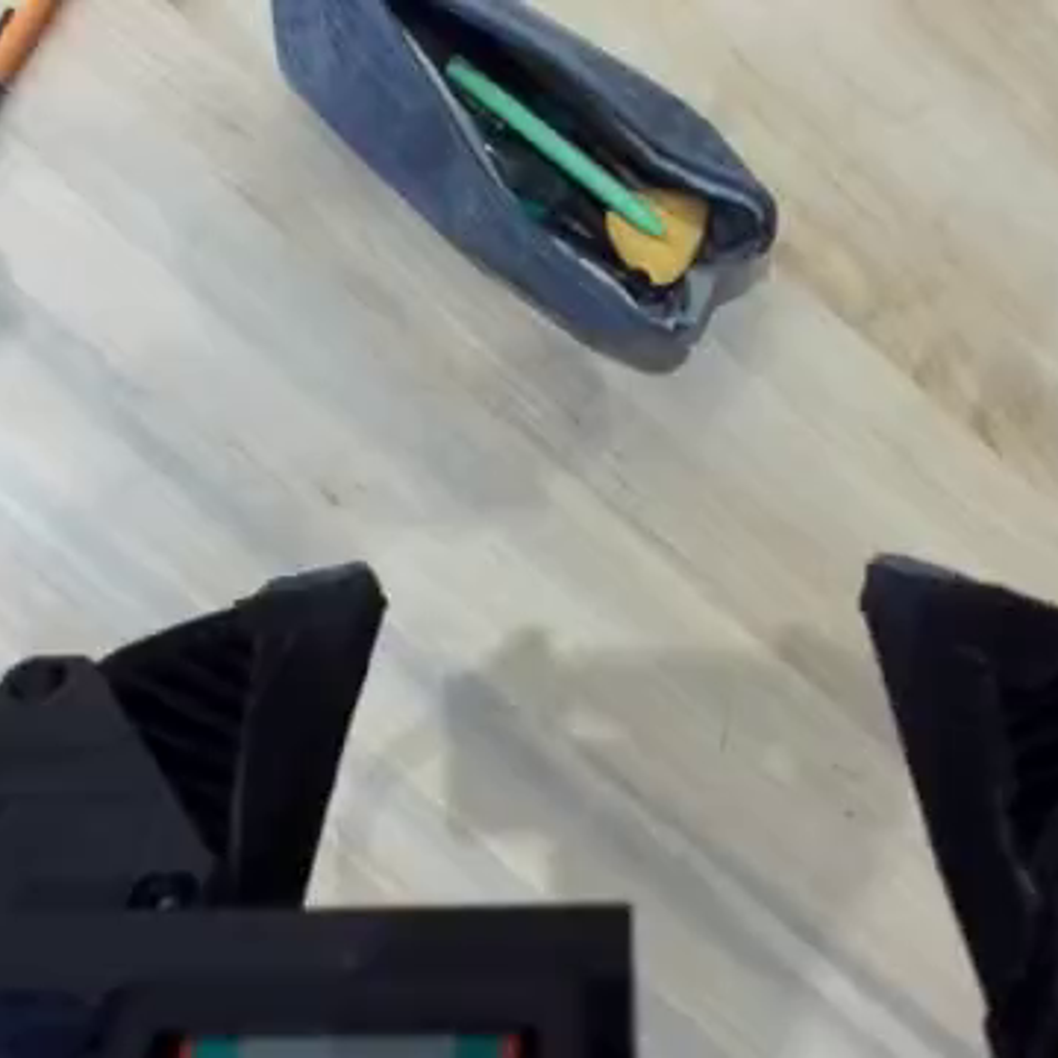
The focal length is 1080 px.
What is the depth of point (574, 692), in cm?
47.0
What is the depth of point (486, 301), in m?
0.481
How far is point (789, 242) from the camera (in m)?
0.493
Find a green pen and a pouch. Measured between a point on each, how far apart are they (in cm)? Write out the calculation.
Green pen: pixel (489, 92), depth ~ 44.6 cm
Pouch: pixel (362, 48), depth ~ 40.7 cm
Gap across the image ~ 4.3 cm
Depth gap = 44.6 - 40.7 = 3.9 cm
Total distance = sqrt(gap across the image**2 + depth gap**2) = sqrt(4.3**2 + 3.9**2) = 5.8 cm
